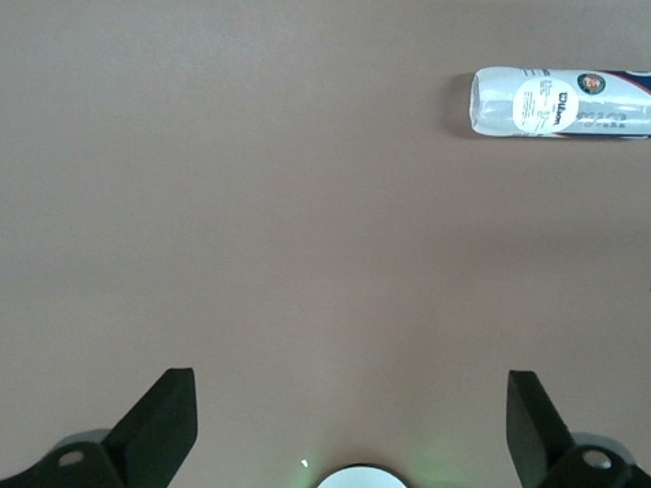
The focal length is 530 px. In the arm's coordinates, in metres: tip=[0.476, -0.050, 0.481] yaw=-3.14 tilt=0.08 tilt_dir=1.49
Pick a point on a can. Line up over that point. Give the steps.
Can: at (514, 100)
Spot straight below the gripper: (378, 186)
Offset right in the picture ≈ 0.143 m
Offset up in the picture ≈ 0.099 m
Picture right, in the arm's axes = (cos(yaw), sin(yaw)) = (cos(-3.14), sin(-3.14)) = (-1.000, -0.002)
Picture up, in the arm's axes = (-sin(yaw), cos(yaw)) = (0.002, -1.000)
Move = offset right × picture right + offset up × picture up = 0.143 × (-1.000, -0.002) + 0.099 × (0.002, -1.000) = (-0.143, -0.099) m
Target = tip + move = (0.476, -0.050) + (-0.143, -0.099) = (0.333, -0.149) m
Distance to move = √((-0.143)² + (-0.099)²) = 0.174 m
Lined up before moving (within 0.02 m)? 0.174 ≥ 0.02, so no
